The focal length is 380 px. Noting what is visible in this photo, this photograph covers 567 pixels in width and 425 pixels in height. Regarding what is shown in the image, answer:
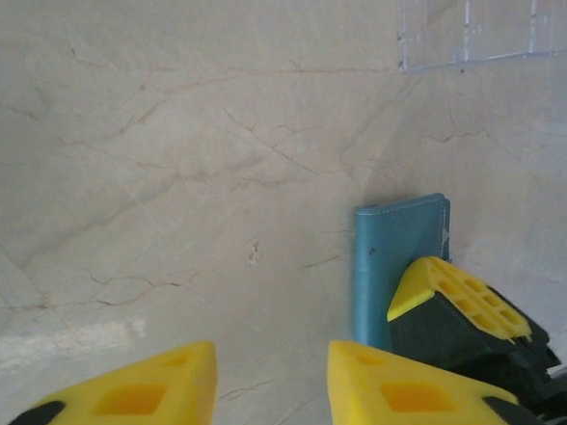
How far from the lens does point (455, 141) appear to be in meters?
0.262

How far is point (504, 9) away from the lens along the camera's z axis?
0.884 ft

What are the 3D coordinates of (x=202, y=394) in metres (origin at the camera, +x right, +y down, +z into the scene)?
(-0.017, 0.039, 0.079)

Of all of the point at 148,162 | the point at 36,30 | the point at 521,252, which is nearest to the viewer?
the point at 36,30

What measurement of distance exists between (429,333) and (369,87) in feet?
0.437

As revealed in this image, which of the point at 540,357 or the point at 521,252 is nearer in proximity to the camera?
the point at 540,357

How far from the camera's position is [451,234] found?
0.910ft

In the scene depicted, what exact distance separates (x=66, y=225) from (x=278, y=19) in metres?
0.125

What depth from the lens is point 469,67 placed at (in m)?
0.257

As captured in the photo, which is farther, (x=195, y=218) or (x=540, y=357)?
(x=540, y=357)

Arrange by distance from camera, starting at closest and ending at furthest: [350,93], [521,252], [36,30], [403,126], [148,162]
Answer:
[36,30] → [148,162] → [350,93] → [403,126] → [521,252]

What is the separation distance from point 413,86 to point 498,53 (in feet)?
0.313

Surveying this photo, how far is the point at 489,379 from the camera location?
170 millimetres

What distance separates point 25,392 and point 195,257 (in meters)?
0.080

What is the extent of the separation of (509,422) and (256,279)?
0.137 m

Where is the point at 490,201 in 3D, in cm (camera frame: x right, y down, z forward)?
(16.2, -0.8, 30.1)

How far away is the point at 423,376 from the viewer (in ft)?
0.233

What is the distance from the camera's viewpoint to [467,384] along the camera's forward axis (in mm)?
68

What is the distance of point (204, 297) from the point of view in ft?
0.561

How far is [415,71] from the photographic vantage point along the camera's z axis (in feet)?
0.747

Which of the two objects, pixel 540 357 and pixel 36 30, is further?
pixel 540 357

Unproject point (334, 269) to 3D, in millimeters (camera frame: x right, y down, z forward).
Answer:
(28, 32, 215)

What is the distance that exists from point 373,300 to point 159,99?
156mm
